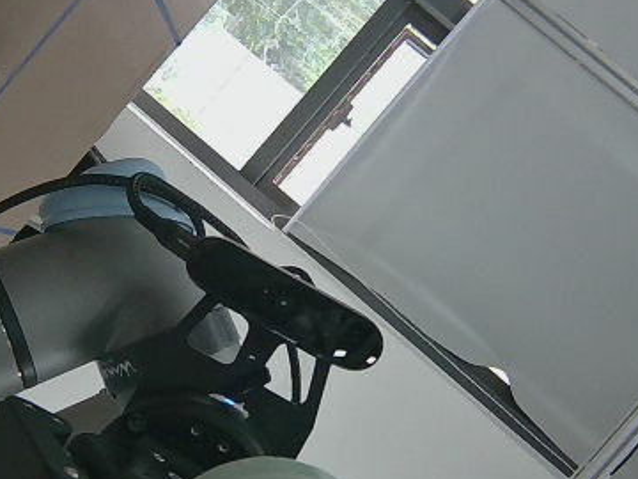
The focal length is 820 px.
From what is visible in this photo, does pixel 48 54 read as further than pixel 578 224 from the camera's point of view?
No

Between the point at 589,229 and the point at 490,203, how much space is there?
29.4 centimetres

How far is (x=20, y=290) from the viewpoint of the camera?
1.345 ft

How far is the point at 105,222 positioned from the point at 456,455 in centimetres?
212.8

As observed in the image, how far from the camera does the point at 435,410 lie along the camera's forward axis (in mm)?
2413

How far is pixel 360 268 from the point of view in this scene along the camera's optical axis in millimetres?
2515

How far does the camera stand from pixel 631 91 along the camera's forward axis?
4.214ft

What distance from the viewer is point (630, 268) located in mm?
2503

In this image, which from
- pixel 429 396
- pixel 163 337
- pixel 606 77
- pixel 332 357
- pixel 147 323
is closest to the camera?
pixel 332 357

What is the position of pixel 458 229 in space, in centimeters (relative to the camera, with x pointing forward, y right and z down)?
(251.3, 41.1, -2.8)

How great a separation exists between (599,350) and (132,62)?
71.09 inches

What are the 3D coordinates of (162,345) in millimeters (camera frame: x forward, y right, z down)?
(358, -69, 47)

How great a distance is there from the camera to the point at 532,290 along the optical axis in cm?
250.3

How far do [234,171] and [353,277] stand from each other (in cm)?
52.7

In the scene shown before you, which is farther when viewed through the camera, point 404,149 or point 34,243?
point 404,149

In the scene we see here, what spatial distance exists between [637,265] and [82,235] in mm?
2320

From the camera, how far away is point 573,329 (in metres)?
2.497

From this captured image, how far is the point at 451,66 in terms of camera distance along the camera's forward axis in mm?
2536

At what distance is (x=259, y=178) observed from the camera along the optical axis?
2686 millimetres

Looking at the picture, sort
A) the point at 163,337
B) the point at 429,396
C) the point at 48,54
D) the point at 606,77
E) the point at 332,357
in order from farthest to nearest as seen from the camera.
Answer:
the point at 429,396
the point at 606,77
the point at 48,54
the point at 163,337
the point at 332,357

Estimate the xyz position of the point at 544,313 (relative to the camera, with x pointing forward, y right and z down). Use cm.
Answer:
(249.9, 66.1, 21.8)

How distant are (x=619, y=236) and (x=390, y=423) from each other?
0.861 m

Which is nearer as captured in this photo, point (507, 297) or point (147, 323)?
point (147, 323)
